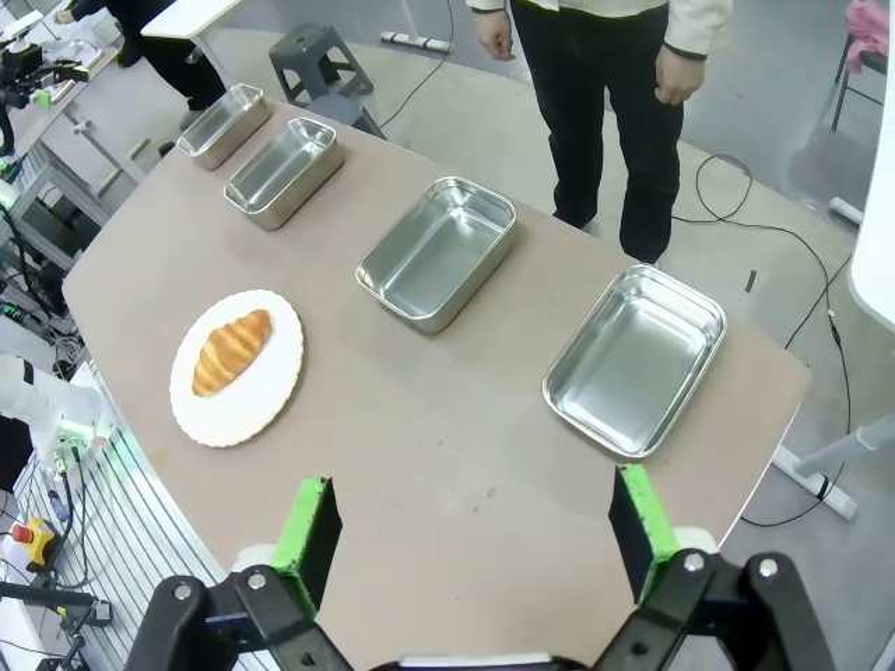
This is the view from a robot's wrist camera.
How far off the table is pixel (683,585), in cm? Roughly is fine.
~41 cm.
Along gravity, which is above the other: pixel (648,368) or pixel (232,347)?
Pixel (232,347).
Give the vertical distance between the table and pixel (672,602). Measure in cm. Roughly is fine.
~41 cm.
